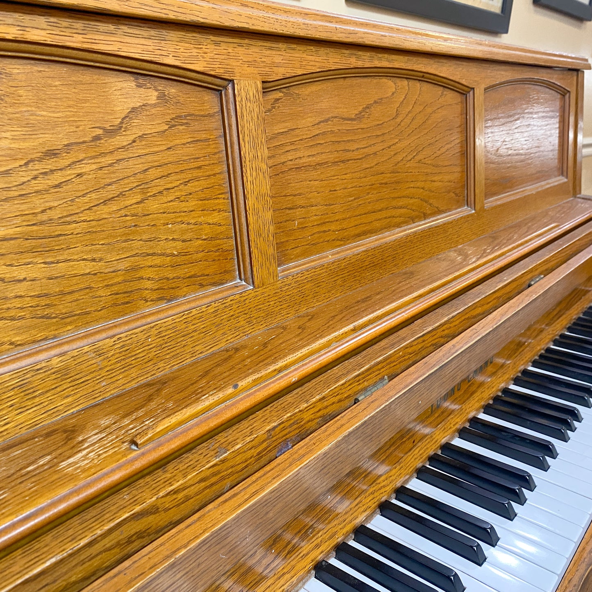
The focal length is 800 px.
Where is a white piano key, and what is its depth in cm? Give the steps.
Location: (510, 545)
Opposite edges: (393, 500), (562, 566)
Apparent size = √((562 − 393)² + (566 − 500)²) = 181 px
Actual size ≈ 13.2 cm
Depth = focal length × actual size / apparent size = 800 × 13.2 / 181 = 58.3 cm
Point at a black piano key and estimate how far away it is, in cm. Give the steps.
Location: (449, 515)
Opposite edges: (397, 490), (499, 538)
Apparent size = √((499 − 397)² + (538 − 490)²) = 113 px
Actual size ≈ 8.5 cm
Depth = focal length × actual size / apparent size = 800 × 8.5 / 113 = 60.2 cm
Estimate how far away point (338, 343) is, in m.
0.600
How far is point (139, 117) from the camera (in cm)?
53.3
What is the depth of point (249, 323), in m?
0.605
